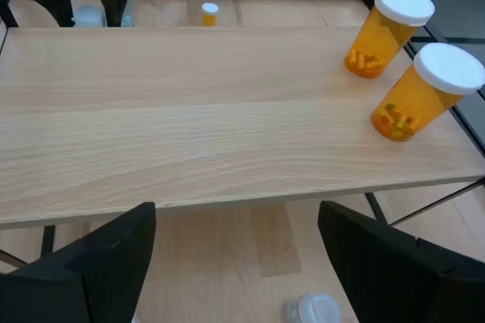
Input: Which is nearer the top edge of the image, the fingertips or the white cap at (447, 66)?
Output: the white cap at (447, 66)
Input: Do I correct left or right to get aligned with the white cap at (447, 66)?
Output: right
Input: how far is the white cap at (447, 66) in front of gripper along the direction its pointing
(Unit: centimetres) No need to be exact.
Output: 11
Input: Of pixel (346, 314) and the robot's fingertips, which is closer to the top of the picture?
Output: the robot's fingertips
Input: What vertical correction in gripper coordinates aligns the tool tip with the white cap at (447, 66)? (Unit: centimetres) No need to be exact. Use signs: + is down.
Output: -5
